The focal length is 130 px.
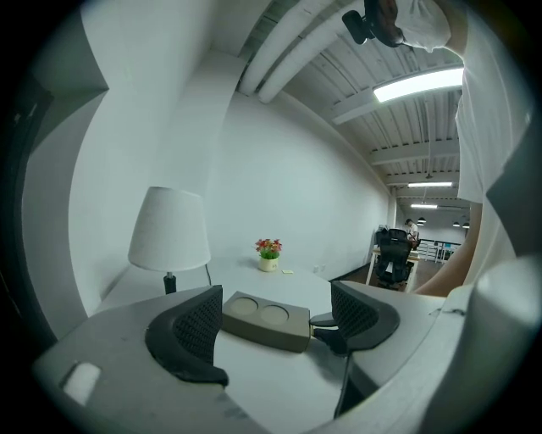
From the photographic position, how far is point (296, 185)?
4.834 feet

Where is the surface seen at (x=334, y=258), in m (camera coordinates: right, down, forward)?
(1.042, 0.702, 2.037)

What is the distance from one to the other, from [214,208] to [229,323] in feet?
3.044

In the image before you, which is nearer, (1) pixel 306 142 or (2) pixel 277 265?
(2) pixel 277 265

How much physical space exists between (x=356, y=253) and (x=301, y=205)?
6.705ft

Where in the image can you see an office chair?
[395,253]

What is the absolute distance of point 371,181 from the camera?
2631 mm

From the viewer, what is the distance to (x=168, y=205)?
218 mm

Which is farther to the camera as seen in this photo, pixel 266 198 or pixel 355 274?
pixel 355 274

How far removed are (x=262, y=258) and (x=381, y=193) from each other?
13.581 ft

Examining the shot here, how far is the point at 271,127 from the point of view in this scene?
48.80 inches

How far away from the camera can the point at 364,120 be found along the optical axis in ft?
5.352

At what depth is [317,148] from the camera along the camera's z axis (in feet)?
5.262

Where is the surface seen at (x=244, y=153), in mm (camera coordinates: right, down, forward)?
(-287, -615, 1126)

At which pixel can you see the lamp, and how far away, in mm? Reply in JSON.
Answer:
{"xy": [170, 228], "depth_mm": 217}

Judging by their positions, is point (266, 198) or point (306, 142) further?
point (306, 142)

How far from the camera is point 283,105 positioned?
1.286 meters

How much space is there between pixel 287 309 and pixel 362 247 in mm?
3150

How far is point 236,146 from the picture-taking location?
1081 mm
